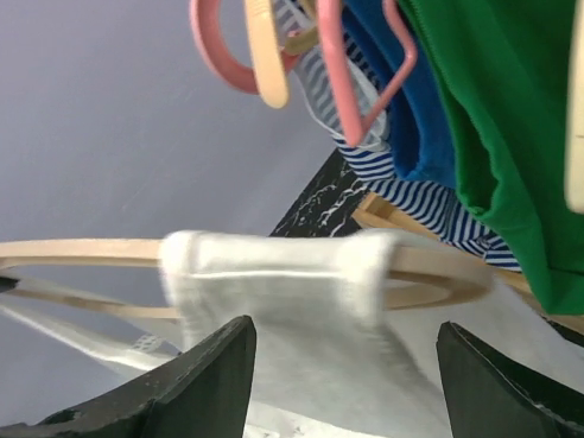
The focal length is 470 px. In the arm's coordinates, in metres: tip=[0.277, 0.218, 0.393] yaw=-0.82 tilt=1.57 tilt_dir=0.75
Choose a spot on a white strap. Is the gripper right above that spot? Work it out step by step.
White strap: pixel (271, 272)
Spot straight below the gripper: (341, 331)
Offset right in the image ≈ 0.000 m
Offset up in the image ≈ -0.001 m
Image right, in the arm's axes = (cos(yaw), sin(yaw)) = (cos(-0.82), sin(-0.82)) = (0.682, -0.731)
Image up, in the arm's axes = (-sin(yaw), cos(yaw)) = (0.731, 0.682)
Move = offset right · image right + offset up · image up = 0.000 · (0.682, -0.731) + (-0.001) · (0.731, 0.682) = (-0.001, -0.001) m
New position = tip + move = (0.277, 0.218) + (-0.001, -0.001) = (0.276, 0.217) m
Length of the move = √((-0.001)² + (-0.001)²) = 0.001 m
Lined up (within 0.02 m)? 0.001 < 0.02, so yes
